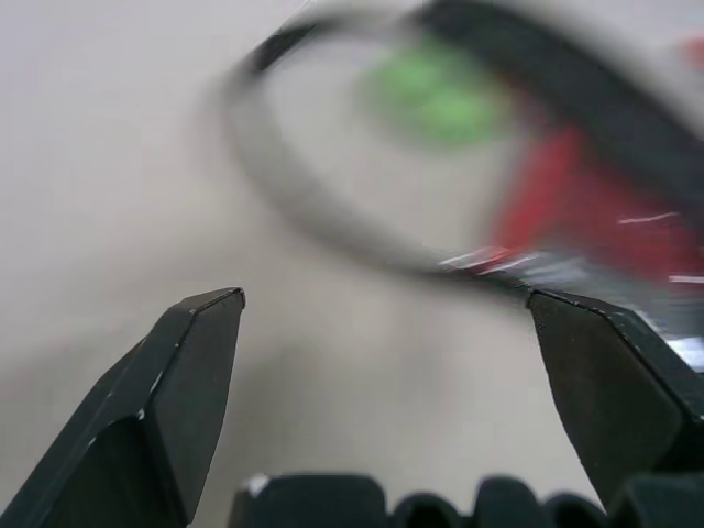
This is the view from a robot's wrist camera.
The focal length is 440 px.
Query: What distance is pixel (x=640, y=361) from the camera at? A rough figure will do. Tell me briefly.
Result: From where the picture was taken, pixel (x=640, y=361) is about 66mm away.
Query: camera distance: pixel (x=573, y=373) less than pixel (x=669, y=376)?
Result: no
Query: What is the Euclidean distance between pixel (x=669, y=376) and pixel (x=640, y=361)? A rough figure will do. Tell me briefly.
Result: distance from pixel (x=669, y=376) to pixel (x=640, y=361) is roughly 4mm
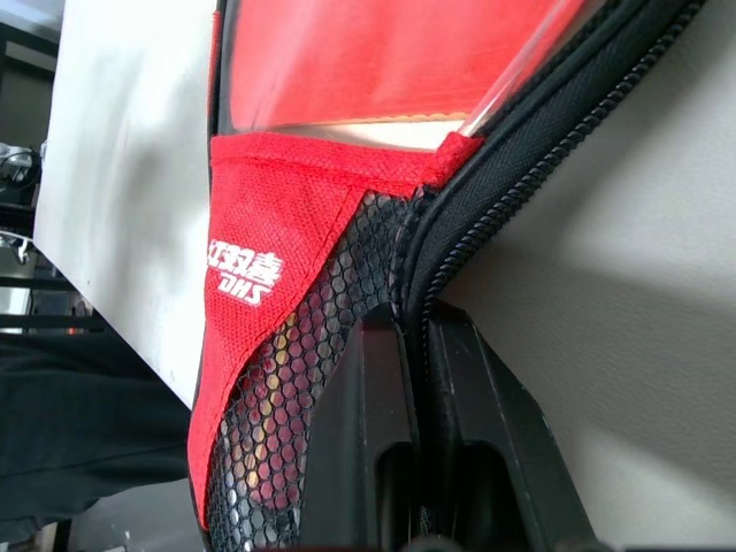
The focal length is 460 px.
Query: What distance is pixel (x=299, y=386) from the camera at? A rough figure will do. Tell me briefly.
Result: From where the picture was taken, pixel (x=299, y=386) is about 105mm away.
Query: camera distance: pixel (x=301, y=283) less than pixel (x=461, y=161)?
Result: no
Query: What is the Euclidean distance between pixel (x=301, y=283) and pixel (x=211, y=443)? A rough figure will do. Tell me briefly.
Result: distance from pixel (x=301, y=283) to pixel (x=211, y=443) is roughly 51mm
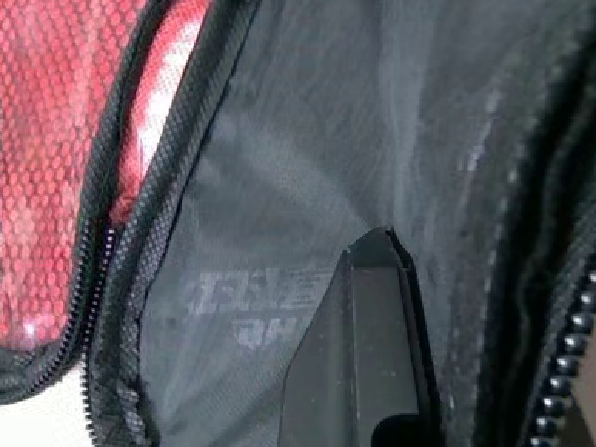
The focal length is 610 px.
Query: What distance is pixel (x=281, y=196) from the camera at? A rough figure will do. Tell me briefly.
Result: From where the picture was taken, pixel (x=281, y=196) is about 120mm away.
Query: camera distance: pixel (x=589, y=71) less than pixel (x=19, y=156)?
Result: yes
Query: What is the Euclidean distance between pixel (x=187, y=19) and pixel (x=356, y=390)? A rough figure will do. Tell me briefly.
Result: distance from pixel (x=187, y=19) to pixel (x=356, y=390) is roughly 107mm
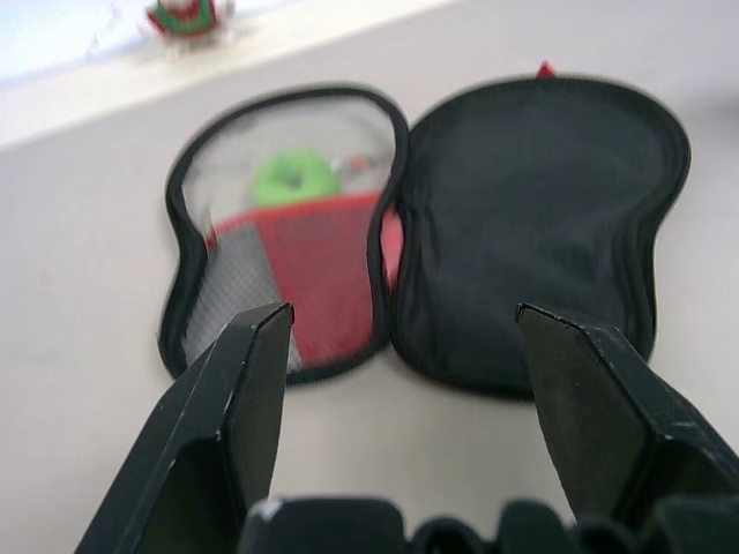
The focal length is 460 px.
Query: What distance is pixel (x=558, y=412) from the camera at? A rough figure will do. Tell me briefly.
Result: From where the picture was taken, pixel (x=558, y=412) is about 84mm away.
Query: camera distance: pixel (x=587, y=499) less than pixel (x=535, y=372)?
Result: yes
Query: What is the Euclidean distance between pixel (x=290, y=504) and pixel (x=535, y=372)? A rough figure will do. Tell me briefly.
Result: distance from pixel (x=290, y=504) to pixel (x=535, y=372) is roughly 60mm
